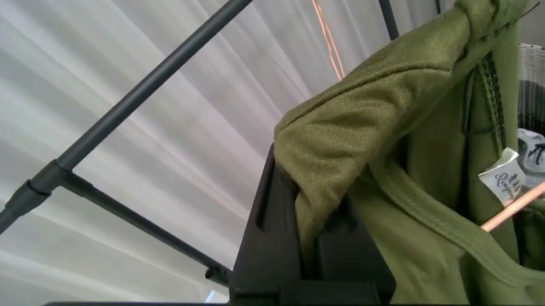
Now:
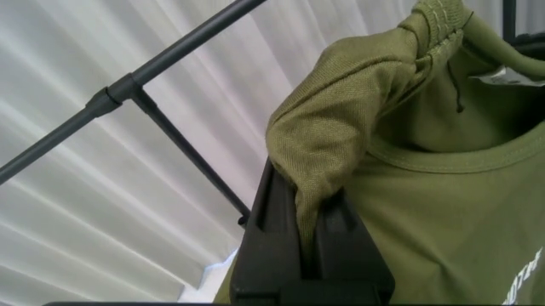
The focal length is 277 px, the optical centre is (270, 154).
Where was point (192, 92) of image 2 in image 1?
[126, 148]
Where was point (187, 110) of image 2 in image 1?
[124, 168]
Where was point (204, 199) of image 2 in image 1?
[163, 255]
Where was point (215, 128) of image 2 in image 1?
[158, 180]
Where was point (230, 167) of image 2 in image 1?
[183, 214]
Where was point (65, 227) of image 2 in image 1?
out of view
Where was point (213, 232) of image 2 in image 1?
[179, 287]
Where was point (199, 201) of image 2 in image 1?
[157, 259]
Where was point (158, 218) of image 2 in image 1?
[115, 291]
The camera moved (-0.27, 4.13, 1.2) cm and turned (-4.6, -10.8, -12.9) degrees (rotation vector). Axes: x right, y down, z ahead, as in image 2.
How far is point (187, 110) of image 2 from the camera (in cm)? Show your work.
In image 1: (124, 168)
Lens distortion: small
With the camera's turn undone = (124, 168) rotated by (4.6, 10.8, 12.9) degrees = (188, 121)
Parallax in y = 121 - 110 = 11 px
Pixels from centre = 121 - 154 = -33 px
Depth = (focal length * move down - pixels from centre * move ahead) / parallax = (277 * 4.13 - (-33) * 1.2) / 11 = (1144.01 - (-39.6)) / 11 = 1183.61 / 11 = 107.6 cm
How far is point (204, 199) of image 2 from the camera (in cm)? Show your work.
In image 1: (163, 255)
Lens distortion: small
With the camera's turn undone = (163, 255) rotated by (4.6, 10.8, 12.9) degrees = (205, 207)
Parallax in y = 207 - 199 = 8 px, too small to triangulate
Depth by eye ~ 127.1 cm
